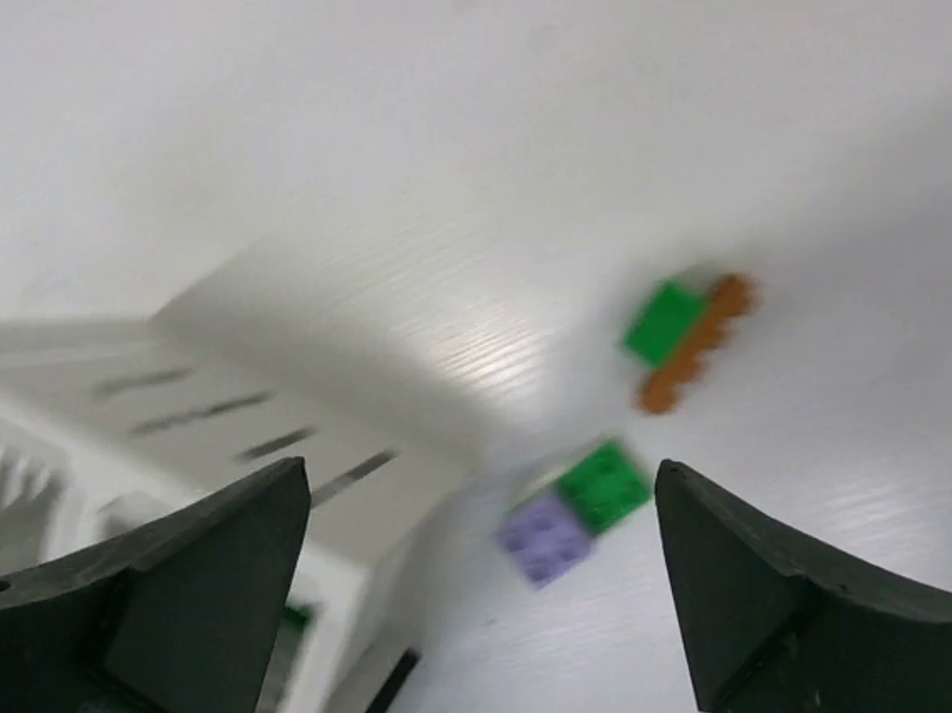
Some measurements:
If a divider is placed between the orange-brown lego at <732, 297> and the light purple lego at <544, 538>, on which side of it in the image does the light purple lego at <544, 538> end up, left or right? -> Left
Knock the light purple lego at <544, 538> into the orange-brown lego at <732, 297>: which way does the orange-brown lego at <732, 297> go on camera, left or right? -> Right
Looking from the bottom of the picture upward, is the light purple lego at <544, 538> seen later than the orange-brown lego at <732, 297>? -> No
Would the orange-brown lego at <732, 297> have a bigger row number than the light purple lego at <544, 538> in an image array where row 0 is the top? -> No
